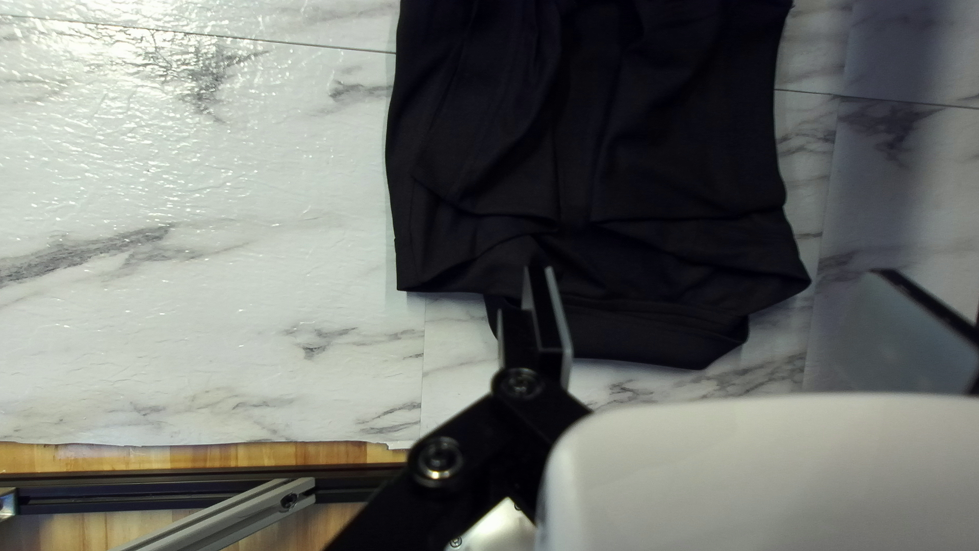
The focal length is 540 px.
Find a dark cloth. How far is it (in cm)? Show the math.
Position in the image: (583, 129)
Edges: (389, 184), (783, 184)
Size in pixels = 783 - 389 = 394 px
True size ≈ 27.8 cm
Depth = focal length × true size / size in pixels = 540 × 27.8 / 394 = 38.1 cm
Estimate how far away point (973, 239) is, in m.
0.44
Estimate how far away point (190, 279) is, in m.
0.36
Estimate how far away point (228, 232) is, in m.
0.36
